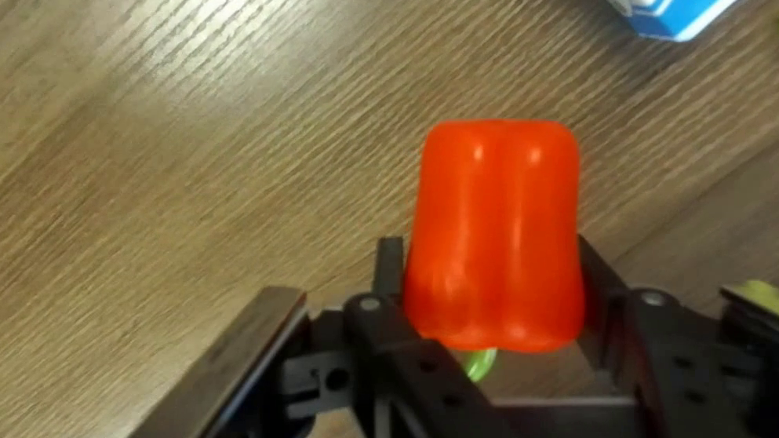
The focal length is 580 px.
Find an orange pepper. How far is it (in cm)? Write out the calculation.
Location: (496, 235)
Edge pixels: (494, 119), (494, 350)
Span in pixels = 350 − 119 = 231 px
Physical span ≈ 5.9 cm
Depth = focal length × physical span / span in pixels = 580 × 5.9 / 231 = 14.8 cm
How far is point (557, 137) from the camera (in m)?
0.147
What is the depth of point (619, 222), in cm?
23.4
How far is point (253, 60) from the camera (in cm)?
22.8
